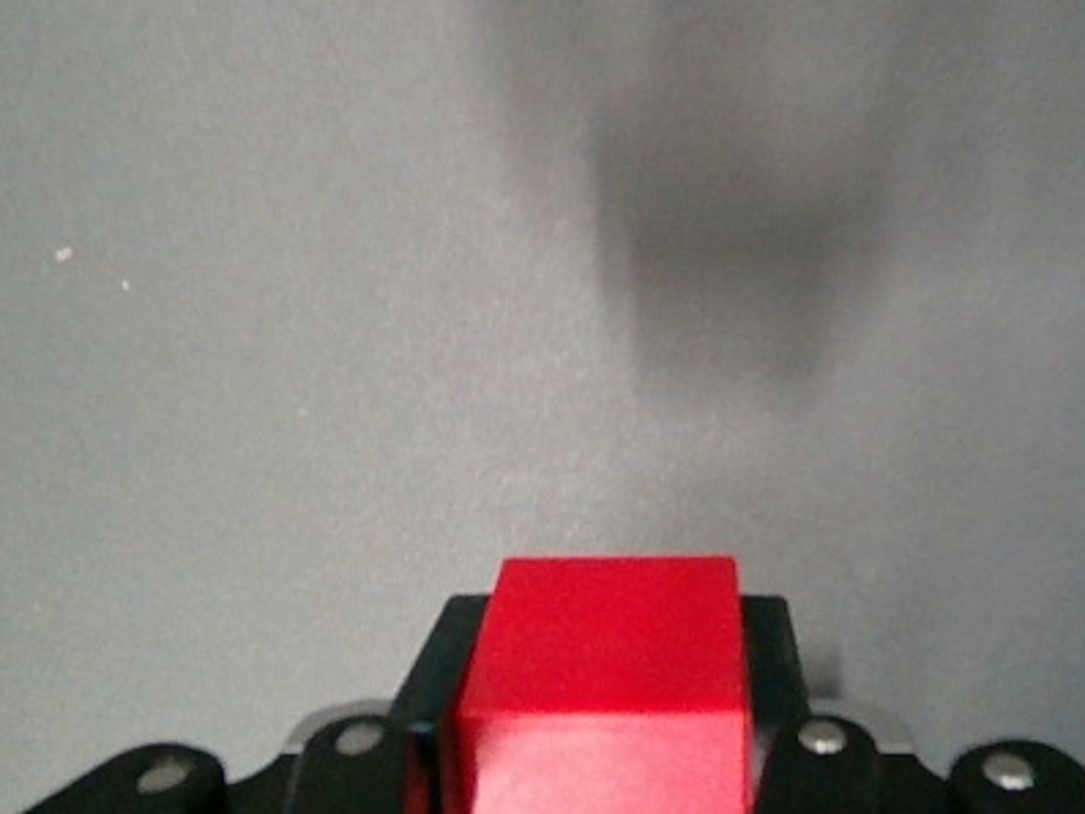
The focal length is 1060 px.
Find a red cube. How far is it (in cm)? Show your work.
Pixel: (599, 777)
Opposite edges: (457, 745), (752, 745)
Size in pixels = 752 - 457 = 295 px
Physical size: about 3.4 cm
Distance from the camera = focal length * physical size / size in pixels = 1060 * 3.4 / 295 = 12.2 cm
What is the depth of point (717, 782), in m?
0.124
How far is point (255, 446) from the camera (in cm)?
22.5
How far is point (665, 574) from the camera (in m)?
0.148
